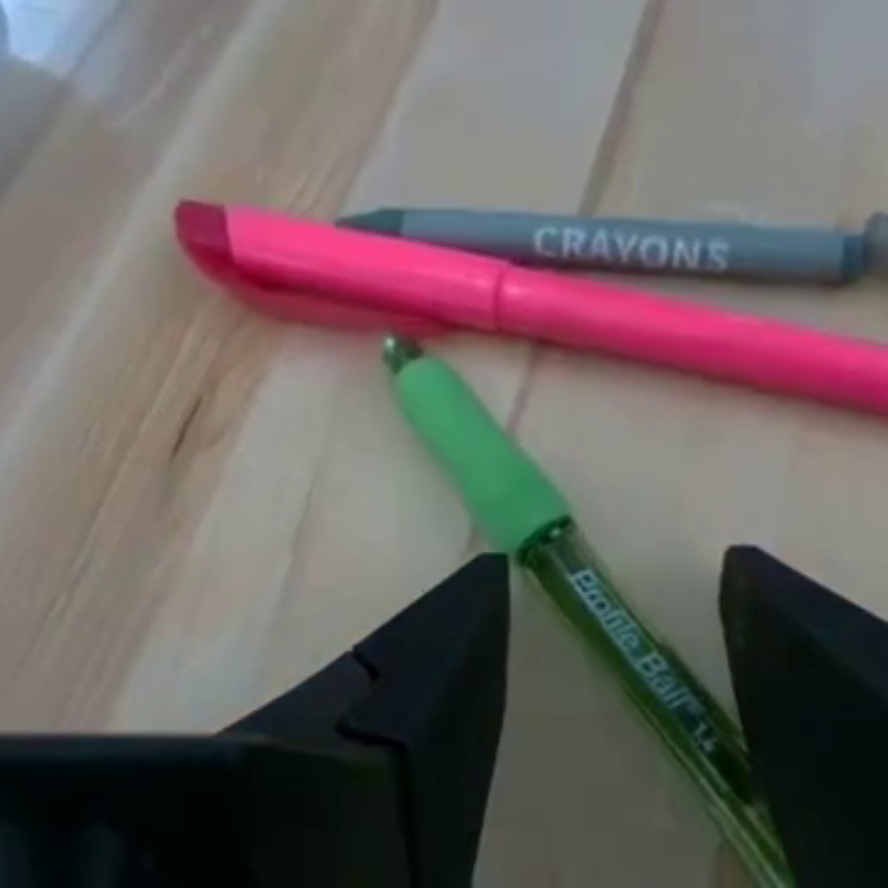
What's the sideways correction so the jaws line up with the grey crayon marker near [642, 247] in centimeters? right 0.4
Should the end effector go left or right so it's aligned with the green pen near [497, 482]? left
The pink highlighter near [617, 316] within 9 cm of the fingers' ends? Yes.
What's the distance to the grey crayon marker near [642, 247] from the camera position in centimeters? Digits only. 12.1
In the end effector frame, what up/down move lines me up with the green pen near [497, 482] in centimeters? up 1.4
